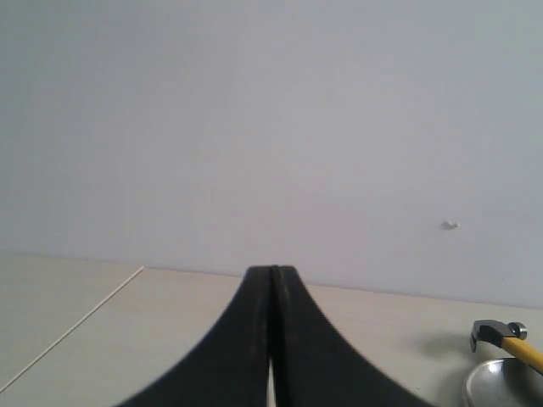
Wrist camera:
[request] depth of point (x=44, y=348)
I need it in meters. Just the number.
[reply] 0.516
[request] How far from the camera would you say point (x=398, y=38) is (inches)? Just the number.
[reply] 21.6
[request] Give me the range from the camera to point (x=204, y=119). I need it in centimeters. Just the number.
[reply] 63.5
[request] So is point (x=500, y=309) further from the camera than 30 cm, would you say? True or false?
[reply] True
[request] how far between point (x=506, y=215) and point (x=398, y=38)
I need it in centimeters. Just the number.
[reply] 29.0
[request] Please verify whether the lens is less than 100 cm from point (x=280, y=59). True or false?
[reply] True
